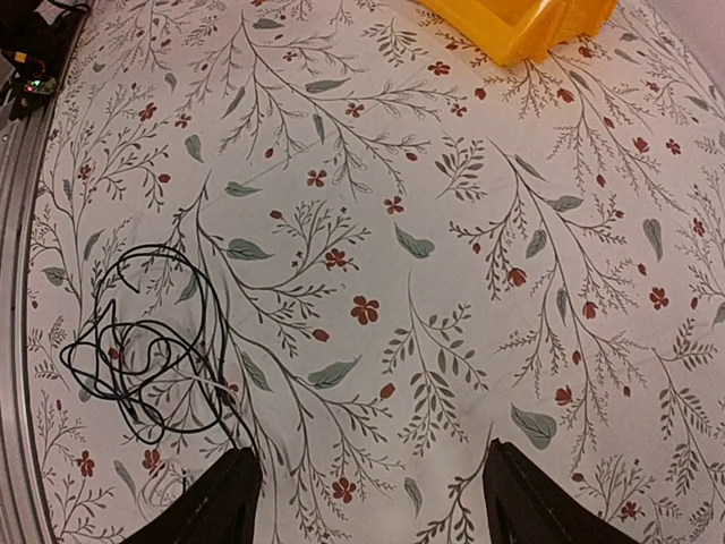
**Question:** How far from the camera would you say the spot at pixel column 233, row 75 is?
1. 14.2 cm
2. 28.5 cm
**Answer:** 2

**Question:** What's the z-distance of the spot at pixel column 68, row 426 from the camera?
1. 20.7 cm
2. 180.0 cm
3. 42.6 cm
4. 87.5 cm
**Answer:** 1

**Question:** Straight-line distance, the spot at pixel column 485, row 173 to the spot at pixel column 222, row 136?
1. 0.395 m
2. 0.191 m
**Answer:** 2

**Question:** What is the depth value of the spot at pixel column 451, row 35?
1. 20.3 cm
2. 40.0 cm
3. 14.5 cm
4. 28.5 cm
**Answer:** 4

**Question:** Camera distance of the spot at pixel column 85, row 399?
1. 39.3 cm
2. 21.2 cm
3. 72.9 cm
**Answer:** 2

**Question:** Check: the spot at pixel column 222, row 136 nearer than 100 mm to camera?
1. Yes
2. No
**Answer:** 2

